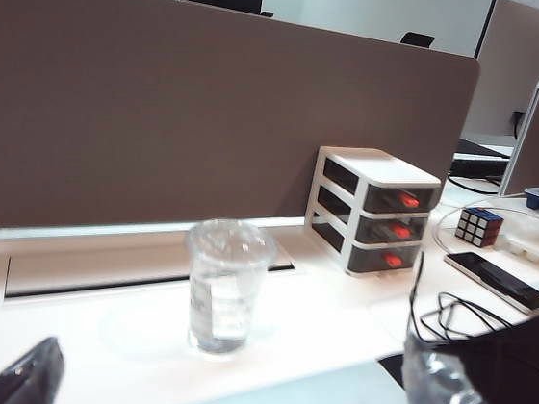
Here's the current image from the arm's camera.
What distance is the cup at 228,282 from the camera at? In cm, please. ~42 cm.
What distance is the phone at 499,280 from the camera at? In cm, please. ~71 cm.
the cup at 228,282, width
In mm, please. ~71 mm.
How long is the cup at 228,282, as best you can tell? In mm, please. ~138 mm.
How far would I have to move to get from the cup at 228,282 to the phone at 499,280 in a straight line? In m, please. ~0.51 m.
